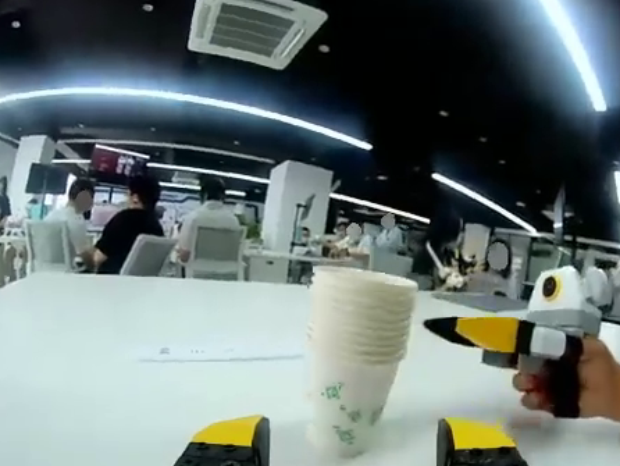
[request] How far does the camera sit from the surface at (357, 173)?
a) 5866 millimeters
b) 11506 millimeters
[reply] a
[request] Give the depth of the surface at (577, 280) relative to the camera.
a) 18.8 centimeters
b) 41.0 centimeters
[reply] a
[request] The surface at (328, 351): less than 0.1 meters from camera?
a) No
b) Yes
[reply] a
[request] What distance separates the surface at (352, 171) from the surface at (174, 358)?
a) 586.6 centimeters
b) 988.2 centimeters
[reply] a
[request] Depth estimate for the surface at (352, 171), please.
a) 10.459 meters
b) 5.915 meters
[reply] b
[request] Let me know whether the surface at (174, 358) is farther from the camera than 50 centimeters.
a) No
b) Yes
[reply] a
